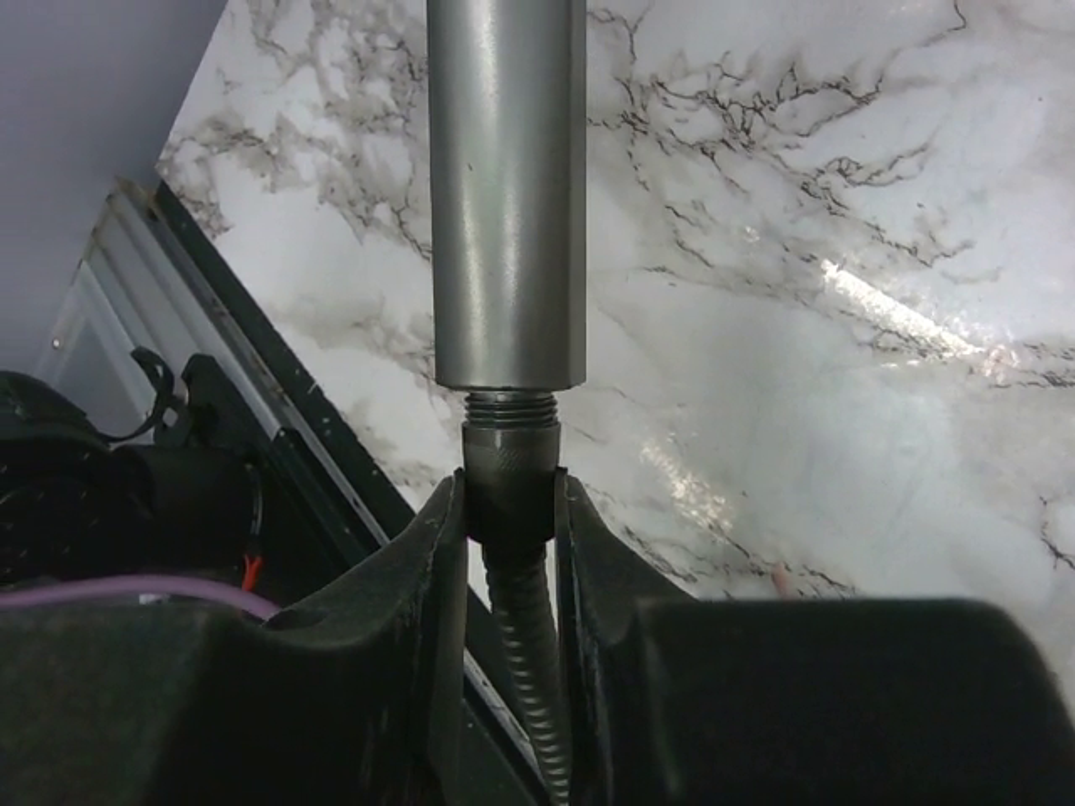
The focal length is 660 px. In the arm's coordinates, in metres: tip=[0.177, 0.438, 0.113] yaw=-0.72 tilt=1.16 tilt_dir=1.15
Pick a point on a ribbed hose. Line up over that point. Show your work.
Ribbed hose: pixel (516, 586)
Spot straight below the gripper: (515, 493)
Gap right in the picture ≈ 0.003 m
Gap up in the picture ≈ -0.020 m
Picture right, in the arm's axes = (cos(yaw), sin(yaw)) = (cos(-0.72), sin(-0.72)) = (0.752, -0.659)
Picture up, in the arm's axes = (-sin(yaw), cos(yaw)) = (0.659, 0.752)
Move = gap right × picture right + gap up × picture up = 0.003 × (0.752, -0.659) + (-0.020) × (0.659, 0.752) = (-0.011, -0.017) m
Goal = tip + move = (0.177, 0.438) + (-0.011, -0.017) = (0.166, 0.421) m
Length of the move = √((-0.011)² + (-0.017)²) = 0.02025 m
Lined up before the move (within 0.02 m)? 0.02025 ≥ 0.02, so no
